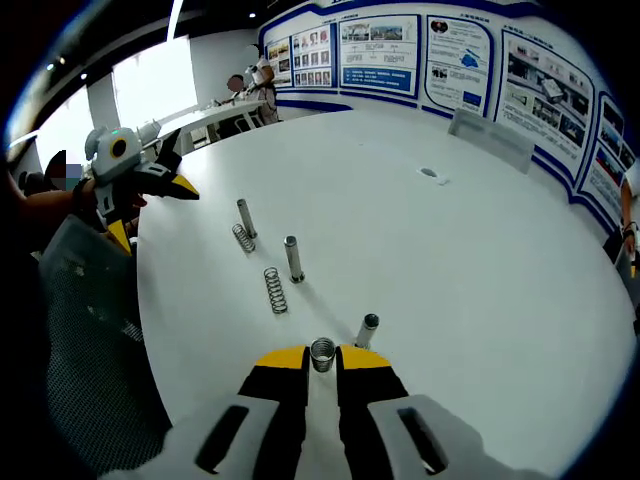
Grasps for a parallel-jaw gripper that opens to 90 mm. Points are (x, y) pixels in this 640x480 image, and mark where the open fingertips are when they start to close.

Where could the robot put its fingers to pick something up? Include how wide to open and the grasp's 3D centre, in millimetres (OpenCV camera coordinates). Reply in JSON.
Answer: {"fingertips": [[272, 269], [316, 255]], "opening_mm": 47, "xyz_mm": [-29, 15, 212]}

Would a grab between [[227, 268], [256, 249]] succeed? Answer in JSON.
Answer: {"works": false, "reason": "finger_hits_object"}

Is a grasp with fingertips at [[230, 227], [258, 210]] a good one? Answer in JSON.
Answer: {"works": true}

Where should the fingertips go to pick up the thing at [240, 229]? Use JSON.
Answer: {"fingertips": [[229, 217], [262, 226]]}

